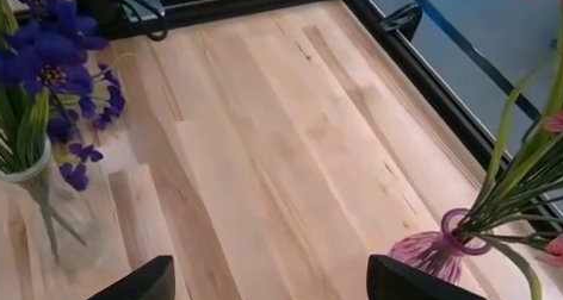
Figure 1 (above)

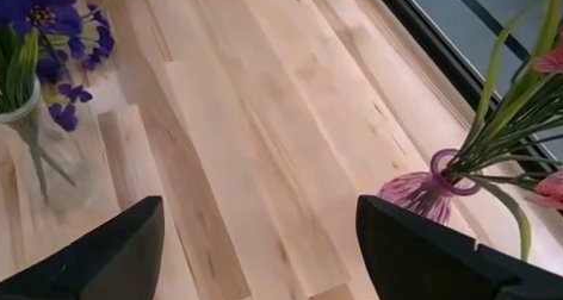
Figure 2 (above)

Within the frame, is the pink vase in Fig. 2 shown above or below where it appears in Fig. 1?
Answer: above
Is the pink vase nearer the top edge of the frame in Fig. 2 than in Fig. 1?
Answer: yes
